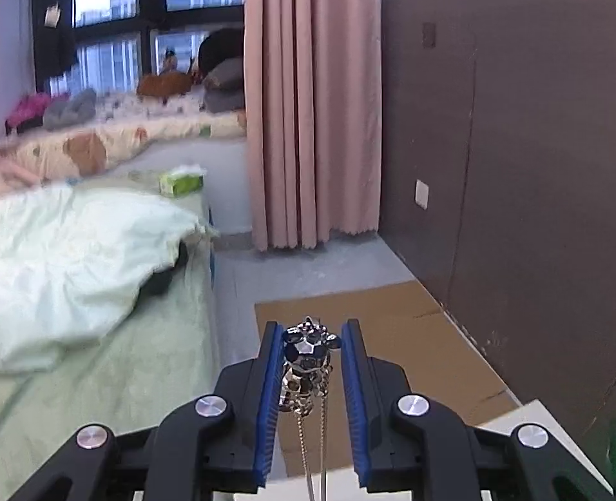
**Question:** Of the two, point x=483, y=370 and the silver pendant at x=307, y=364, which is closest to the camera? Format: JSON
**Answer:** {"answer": "silver pendant at x=307, y=364"}

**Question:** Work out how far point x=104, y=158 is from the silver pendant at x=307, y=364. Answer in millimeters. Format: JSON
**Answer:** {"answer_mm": 1767}

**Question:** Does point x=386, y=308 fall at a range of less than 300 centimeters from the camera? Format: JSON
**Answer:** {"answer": true}

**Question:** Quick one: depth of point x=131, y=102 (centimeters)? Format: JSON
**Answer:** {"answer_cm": 198.4}

